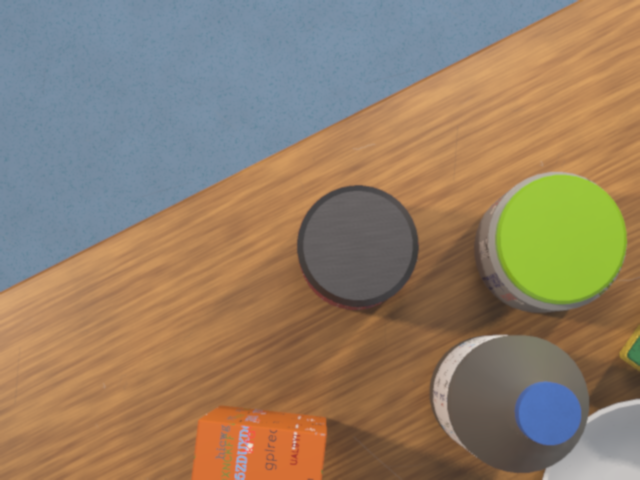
Quick one: the bottle at pixel [510, 401] nearer the lens than the can at pixel [357, 247]? True or false?
true
How far away does the spot at pixel [413, 106] sit from the point where this was shot?
Maybe 108.7 centimetres.
depth from camera for the spot at pixel [490, 326]
Roughly 107.8 centimetres from the viewpoint.
